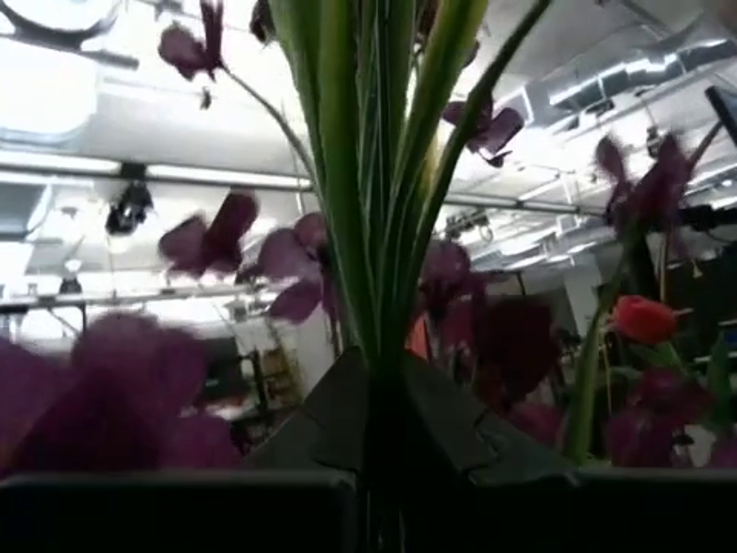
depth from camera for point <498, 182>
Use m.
4.34 m.
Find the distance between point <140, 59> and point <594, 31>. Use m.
2.97 m.
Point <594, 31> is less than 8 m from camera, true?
Yes.
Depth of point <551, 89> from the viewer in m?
3.88 m.
